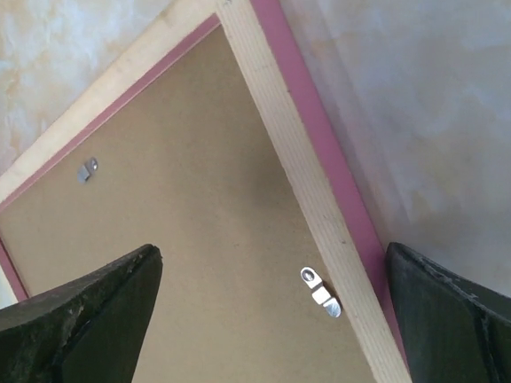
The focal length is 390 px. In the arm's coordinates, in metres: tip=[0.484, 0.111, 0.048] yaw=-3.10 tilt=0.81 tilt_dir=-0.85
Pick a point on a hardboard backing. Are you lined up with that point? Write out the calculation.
Hardboard backing: at (187, 192)
Spot straight below the gripper: (300, 234)
Gap right in the image ≈ -0.067 m
Gap up in the image ≈ 0.010 m
Image right, in the arm's axes = (cos(yaw), sin(yaw)) = (cos(-3.10), sin(-3.10)) = (-0.999, -0.042)
Image up, in the arm's axes = (-sin(yaw), cos(yaw)) = (0.042, -0.999)
Move = gap right · image right + gap up · image up = -0.067 · (-0.999, -0.042) + 0.010 · (0.042, -0.999) = (0.067, -0.007) m
Goal = tip + move = (0.484, 0.111) + (0.067, -0.007) = (0.551, 0.104) m
Length of the move = √(0.067² + (-0.007)²) = 0.067 m
Lined up (within 0.02 m)? 0.067 ≥ 0.02, so no
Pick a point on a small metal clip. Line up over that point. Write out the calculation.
Small metal clip: at (323, 297)
Spot straight below the gripper: (300, 234)
Gap right in the image ≈ 0.012 m
Gap up in the image ≈ -0.027 m
Image right, in the arm's axes = (cos(yaw), sin(yaw)) = (cos(-3.10), sin(-3.10)) = (-0.999, -0.042)
Image up, in the arm's axes = (-sin(yaw), cos(yaw)) = (0.042, -0.999)
Move = gap right · image right + gap up · image up = 0.012 · (-0.999, -0.042) + (-0.027) · (0.042, -0.999) = (-0.013, 0.026) m
Goal = tip + move = (0.484, 0.111) + (-0.013, 0.026) = (0.471, 0.137) m
Length of the move = √((-0.013)² + 0.026²) = 0.029 m
Lined up already (within 0.02 m)? 0.029 ≥ 0.02, so no
